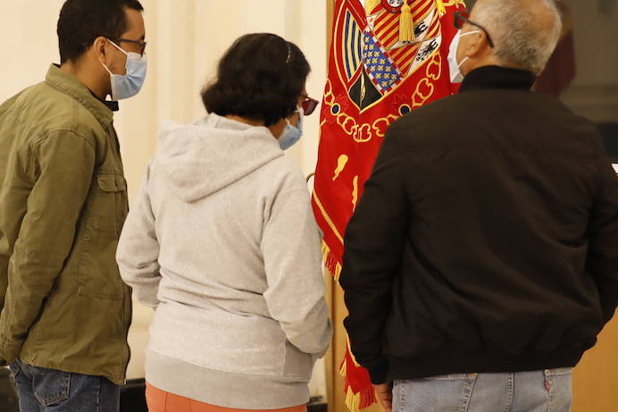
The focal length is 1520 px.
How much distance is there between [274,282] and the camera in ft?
9.42

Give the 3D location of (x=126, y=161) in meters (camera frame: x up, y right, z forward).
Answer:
(0.16, -0.64, 5.31)

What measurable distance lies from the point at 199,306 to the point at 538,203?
695 millimetres

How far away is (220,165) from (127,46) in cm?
75

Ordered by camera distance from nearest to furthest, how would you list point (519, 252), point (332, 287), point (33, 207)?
point (519, 252), point (33, 207), point (332, 287)

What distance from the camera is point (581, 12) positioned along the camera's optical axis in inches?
193

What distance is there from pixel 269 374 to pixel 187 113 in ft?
8.38

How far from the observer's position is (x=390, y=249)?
2.78 metres

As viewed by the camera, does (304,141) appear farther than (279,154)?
Yes

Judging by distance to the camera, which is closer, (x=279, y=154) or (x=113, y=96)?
(x=279, y=154)

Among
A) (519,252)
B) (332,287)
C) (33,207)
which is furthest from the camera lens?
(332,287)

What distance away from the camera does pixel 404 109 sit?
392 cm

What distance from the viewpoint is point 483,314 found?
2.72m

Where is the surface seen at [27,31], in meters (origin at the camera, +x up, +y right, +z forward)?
(0.61, -1.00, 5.29)

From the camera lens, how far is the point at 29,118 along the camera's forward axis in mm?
3488

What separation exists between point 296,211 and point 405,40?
3.76ft

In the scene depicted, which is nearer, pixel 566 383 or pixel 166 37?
pixel 566 383

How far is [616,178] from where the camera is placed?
2.86 meters

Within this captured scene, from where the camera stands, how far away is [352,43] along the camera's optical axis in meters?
3.96

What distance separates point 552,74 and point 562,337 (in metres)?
2.30

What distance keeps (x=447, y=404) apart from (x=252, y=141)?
24.2 inches

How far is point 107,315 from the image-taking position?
3.51 meters

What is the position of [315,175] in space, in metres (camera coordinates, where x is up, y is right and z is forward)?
(0.08, 0.02, 3.98)
